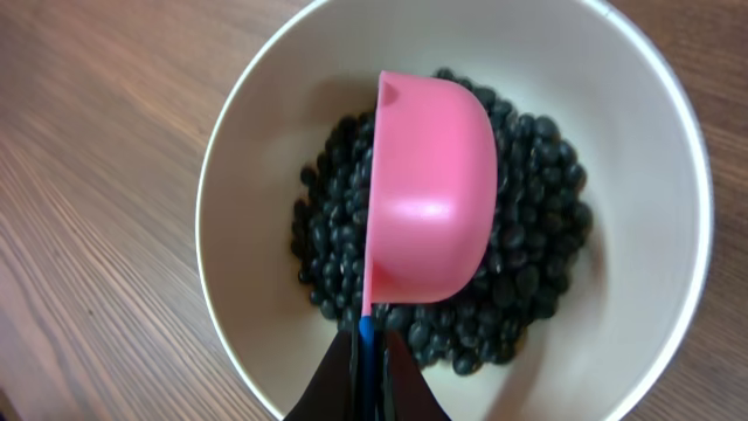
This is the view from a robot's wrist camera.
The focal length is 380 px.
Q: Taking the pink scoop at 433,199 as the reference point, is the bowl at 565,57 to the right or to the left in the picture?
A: right
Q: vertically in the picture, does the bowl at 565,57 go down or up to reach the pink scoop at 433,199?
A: down
